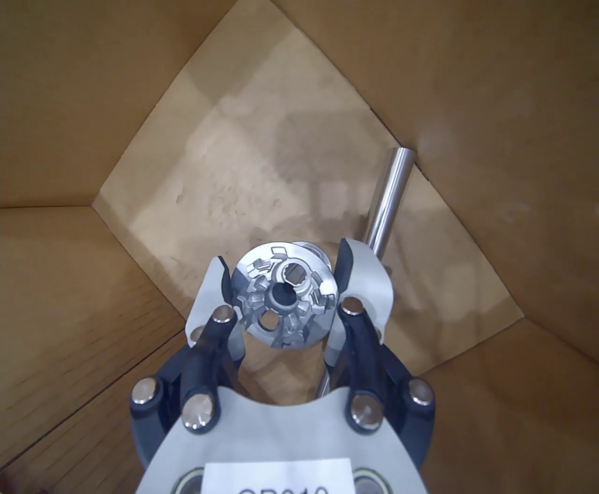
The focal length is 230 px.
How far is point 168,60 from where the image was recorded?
144mm

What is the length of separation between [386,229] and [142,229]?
193 millimetres

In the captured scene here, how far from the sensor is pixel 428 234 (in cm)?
14.5

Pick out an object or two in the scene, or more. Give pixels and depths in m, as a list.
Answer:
- flanged hub (286, 298): 0.110 m
- rod (390, 197): 0.135 m

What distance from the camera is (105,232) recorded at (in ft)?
0.640

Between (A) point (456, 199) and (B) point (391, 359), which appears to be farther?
(A) point (456, 199)

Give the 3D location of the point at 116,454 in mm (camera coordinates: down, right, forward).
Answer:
(114, -93, 114)

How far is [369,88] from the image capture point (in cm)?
12.7

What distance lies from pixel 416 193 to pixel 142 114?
0.663ft

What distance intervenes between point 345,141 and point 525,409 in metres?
0.176

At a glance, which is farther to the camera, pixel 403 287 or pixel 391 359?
pixel 403 287

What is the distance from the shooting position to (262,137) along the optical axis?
0.156 metres

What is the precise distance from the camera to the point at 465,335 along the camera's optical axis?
0.496 ft

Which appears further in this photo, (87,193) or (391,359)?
(87,193)

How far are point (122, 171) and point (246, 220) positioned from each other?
0.114 m

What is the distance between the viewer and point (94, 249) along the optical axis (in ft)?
0.590

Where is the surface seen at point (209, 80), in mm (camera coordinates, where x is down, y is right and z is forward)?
(-114, -57, 155)

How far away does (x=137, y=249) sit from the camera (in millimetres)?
198
